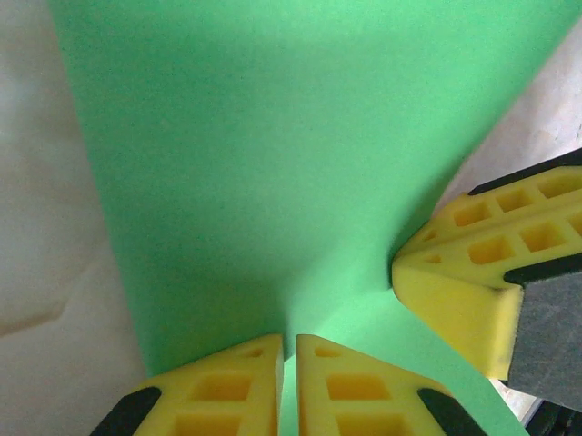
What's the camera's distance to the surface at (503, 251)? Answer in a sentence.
Measured from the camera, the surface at (503, 251) is 0.095 m away.
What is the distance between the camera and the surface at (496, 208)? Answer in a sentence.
From the viewpoint of this photo, the surface at (496, 208) is 0.105 m away.
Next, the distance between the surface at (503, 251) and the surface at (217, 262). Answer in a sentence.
The distance separating the surface at (503, 251) and the surface at (217, 262) is roughly 0.075 m.
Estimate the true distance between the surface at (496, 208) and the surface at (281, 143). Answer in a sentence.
In the real scene, the surface at (496, 208) and the surface at (281, 143) are separated by 0.071 m, point to point.
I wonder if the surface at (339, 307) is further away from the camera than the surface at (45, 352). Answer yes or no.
Yes.
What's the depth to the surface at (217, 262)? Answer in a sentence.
Relative to the camera, the surface at (217, 262) sits at a depth of 0.076 m.
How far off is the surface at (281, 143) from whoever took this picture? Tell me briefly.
The depth of the surface at (281, 143) is 0.077 m.
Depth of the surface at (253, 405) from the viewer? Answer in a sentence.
From the viewpoint of this photo, the surface at (253, 405) is 0.059 m away.
